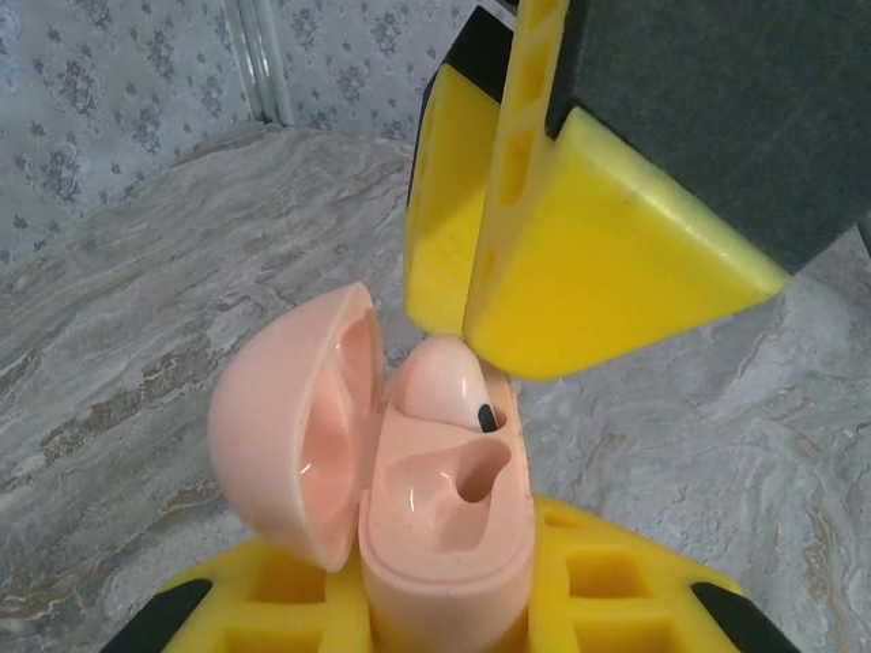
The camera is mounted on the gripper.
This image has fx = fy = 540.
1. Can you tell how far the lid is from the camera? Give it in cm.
5.6 centimeters
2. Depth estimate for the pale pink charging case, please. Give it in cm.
6.2 centimeters
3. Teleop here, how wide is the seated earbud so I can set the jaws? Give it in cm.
1.3 centimeters
